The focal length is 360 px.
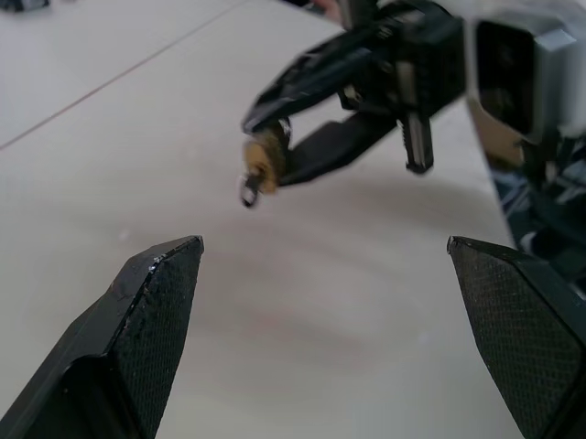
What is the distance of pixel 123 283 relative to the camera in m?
0.069

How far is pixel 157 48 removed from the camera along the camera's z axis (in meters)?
0.372

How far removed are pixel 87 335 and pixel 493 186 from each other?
1.312 feet

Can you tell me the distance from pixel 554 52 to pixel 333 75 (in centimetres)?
8.1

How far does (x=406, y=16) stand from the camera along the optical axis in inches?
5.91

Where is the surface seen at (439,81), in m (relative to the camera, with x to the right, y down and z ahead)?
(0.060, -0.058, 0.147)

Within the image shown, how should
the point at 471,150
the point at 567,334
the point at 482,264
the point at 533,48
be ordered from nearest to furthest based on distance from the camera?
the point at 567,334, the point at 482,264, the point at 533,48, the point at 471,150

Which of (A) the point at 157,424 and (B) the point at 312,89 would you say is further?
(B) the point at 312,89

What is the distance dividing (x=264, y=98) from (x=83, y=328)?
0.364 ft

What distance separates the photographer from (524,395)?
69mm

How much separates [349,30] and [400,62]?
2.7 centimetres

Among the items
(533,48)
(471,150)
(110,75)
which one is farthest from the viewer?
(471,150)

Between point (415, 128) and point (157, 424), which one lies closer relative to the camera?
point (157, 424)

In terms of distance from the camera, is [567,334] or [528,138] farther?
[528,138]

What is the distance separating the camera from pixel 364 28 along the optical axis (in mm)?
153

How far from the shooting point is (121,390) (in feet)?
0.194

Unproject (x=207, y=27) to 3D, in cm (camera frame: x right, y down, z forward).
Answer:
(-10.7, -24.3, 44.6)

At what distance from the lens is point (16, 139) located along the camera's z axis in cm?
23.2

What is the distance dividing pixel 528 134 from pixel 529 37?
4.1cm

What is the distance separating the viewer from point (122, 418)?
6.1 cm

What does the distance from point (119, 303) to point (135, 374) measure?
0.042 feet

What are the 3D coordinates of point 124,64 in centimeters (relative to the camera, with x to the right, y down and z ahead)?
(-15.7, -14.7, 33.2)

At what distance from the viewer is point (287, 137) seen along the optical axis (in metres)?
0.151
